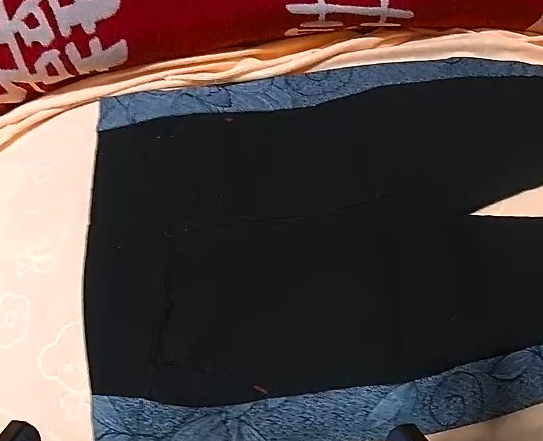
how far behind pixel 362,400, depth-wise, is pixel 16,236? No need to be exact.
My estimate is 9 cm.

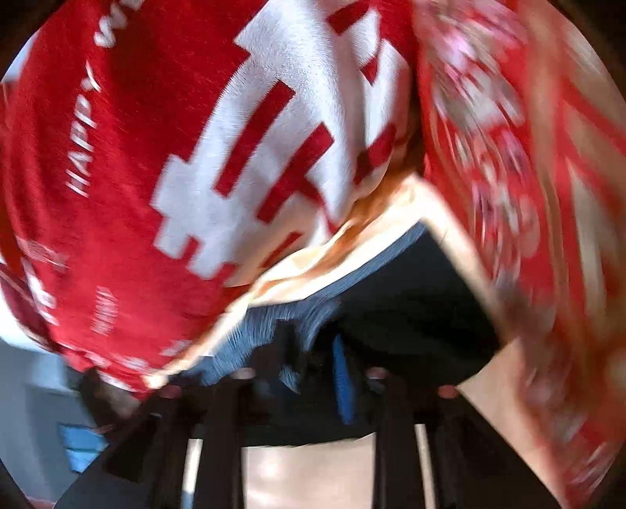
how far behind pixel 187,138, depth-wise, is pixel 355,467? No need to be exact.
My estimate is 5 cm.

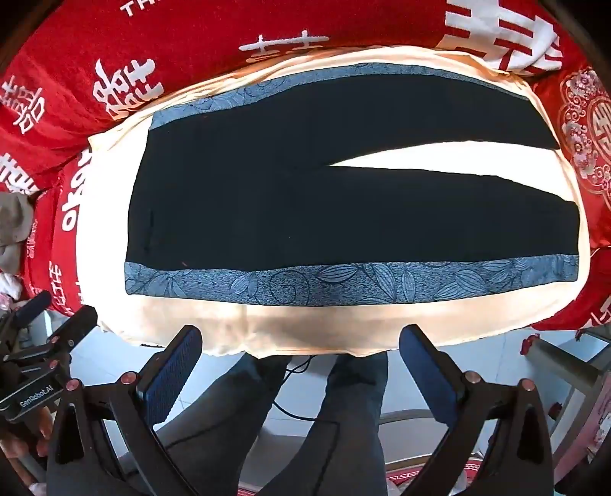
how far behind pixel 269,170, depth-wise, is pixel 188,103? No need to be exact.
My estimate is 5 cm.

